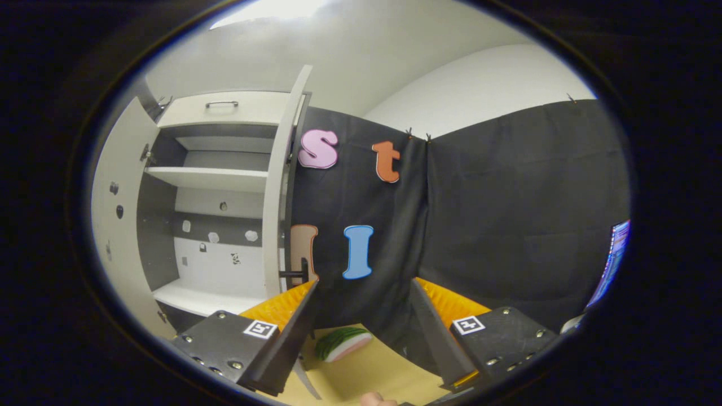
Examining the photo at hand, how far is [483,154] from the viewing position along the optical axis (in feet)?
2.589

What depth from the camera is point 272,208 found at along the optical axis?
0.165 metres

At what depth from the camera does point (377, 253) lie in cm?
88.8

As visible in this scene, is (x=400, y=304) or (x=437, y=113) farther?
(x=437, y=113)

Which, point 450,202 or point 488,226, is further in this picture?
point 450,202

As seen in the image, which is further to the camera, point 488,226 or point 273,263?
point 488,226

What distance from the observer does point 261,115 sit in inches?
15.41

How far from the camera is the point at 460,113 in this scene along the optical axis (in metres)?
1.041

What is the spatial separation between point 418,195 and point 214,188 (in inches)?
40.31

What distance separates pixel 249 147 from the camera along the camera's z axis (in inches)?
21.38

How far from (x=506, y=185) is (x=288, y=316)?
3.116ft

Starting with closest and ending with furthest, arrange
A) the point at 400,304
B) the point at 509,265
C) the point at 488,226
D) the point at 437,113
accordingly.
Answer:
the point at 509,265, the point at 488,226, the point at 400,304, the point at 437,113

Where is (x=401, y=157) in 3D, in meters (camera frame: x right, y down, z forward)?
(0.250, -0.356, 1.082)

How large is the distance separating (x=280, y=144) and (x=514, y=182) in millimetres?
923

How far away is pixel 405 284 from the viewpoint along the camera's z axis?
894 mm

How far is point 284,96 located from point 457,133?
102.3cm

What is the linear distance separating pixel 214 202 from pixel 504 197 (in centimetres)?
126.7

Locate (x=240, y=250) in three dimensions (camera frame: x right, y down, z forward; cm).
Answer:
(-47.9, 19.4, 58.3)

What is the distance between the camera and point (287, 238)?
387 millimetres

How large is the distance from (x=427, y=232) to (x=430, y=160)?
0.540 meters

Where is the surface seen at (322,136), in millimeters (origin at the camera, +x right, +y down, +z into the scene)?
(-201, -412, 858)

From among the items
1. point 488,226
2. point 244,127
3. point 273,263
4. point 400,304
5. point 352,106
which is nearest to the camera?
point 273,263

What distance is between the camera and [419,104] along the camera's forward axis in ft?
4.757
